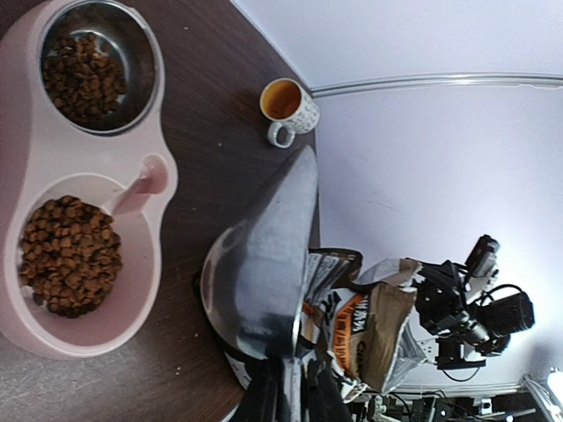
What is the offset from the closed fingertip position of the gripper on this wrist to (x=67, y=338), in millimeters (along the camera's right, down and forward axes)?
(-154, 29, 60)

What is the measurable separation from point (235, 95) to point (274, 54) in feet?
0.804

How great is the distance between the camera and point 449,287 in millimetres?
344

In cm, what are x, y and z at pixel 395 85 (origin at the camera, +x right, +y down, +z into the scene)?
(34.1, -43.2, 84.8)

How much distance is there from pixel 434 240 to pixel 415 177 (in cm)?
20.1

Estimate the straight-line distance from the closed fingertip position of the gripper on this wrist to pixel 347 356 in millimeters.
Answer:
231

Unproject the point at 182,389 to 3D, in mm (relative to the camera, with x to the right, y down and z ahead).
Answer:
(-132, 209, 308)

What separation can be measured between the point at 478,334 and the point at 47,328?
1.657 ft

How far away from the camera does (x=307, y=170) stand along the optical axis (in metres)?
0.109

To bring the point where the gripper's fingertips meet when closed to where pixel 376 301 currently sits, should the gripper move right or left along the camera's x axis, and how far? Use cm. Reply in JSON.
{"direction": "right", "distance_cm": 9.0}

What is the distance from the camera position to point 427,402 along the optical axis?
0.785 meters

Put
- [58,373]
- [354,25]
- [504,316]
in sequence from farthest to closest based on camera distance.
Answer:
[354,25], [504,316], [58,373]

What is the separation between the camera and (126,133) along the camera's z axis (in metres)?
0.207

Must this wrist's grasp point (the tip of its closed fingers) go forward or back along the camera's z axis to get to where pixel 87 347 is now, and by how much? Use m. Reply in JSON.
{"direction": "forward", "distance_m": 0.068}

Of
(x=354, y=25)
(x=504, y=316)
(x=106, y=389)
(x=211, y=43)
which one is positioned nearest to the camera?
(x=106, y=389)

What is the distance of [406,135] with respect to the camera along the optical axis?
2.792ft

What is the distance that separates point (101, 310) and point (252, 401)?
0.206 m

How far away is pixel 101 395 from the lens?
0.204 m

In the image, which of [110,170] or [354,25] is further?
[354,25]

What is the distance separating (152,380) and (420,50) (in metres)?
0.900

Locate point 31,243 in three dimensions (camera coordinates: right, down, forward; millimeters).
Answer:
(-183, 17, 154)

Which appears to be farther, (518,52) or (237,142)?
(518,52)

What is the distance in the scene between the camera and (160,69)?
0.232 metres

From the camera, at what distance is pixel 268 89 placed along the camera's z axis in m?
0.538

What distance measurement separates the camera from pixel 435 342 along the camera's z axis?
0.621 m

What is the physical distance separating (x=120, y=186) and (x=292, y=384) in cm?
19.5

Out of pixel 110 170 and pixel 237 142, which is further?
pixel 237 142
